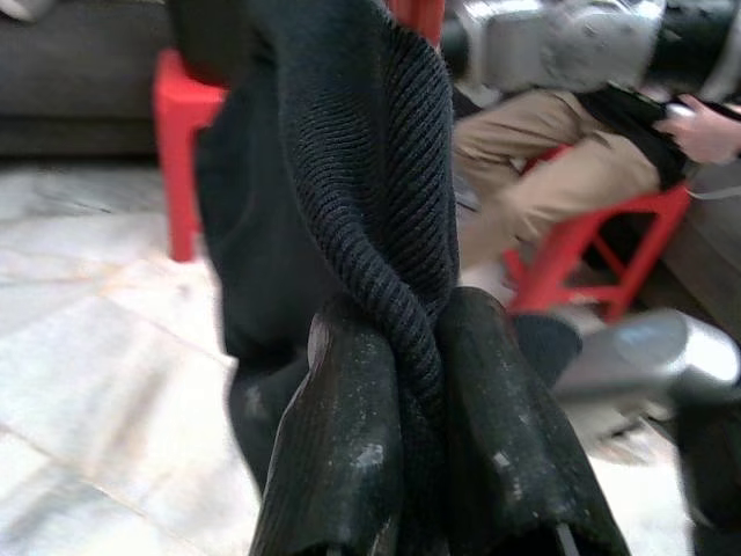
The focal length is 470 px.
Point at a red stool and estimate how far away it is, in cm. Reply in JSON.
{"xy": [186, 103], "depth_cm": 94.3}
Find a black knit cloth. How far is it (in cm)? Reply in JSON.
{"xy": [359, 110], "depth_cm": 7.9}
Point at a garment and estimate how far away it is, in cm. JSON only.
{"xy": [606, 170], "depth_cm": 89.3}
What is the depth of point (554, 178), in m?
0.890
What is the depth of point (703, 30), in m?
0.274
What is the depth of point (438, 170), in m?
0.074
